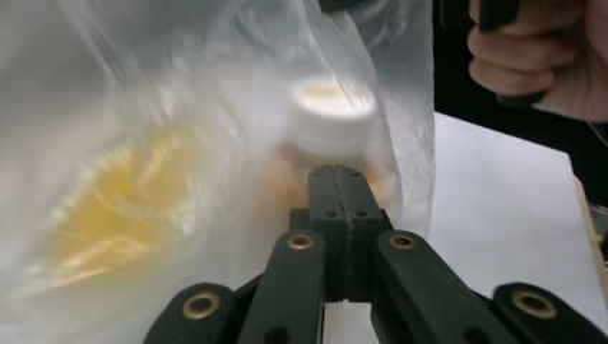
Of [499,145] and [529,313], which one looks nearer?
[529,313]

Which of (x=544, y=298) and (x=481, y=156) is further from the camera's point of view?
(x=481, y=156)

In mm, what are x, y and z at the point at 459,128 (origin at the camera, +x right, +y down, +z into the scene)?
(221, -63, 441)

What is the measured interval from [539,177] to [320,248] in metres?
0.409

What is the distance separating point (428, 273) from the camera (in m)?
0.060

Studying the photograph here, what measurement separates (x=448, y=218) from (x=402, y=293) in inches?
10.75

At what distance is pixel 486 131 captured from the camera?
442 mm

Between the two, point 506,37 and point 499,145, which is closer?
point 506,37

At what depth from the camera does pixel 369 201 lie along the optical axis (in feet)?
0.287

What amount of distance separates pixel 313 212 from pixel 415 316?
0.121 ft

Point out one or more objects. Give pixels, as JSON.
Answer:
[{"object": "white cap", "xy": [330, 108]}]

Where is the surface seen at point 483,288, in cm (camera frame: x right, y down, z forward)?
(14.3, 9.3, 24.6)

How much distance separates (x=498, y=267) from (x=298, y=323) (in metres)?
0.277

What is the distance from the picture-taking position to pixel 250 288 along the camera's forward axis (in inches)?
2.52

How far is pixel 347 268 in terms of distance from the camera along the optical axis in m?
0.079

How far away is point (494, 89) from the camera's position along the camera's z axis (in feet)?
0.579

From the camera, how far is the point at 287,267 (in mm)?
63

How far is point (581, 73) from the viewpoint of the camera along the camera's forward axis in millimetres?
165
